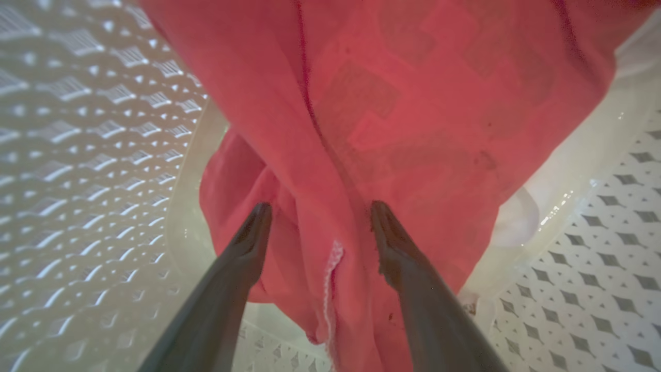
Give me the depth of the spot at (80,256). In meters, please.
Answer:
0.097 meters.
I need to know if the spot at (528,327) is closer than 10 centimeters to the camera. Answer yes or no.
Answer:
No.
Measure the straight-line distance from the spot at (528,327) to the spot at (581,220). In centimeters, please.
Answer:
6.2 centimeters.
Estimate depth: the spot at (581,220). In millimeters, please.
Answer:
124 millimeters.
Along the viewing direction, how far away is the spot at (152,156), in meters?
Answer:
0.107 meters.
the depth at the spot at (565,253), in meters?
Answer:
0.126 meters.
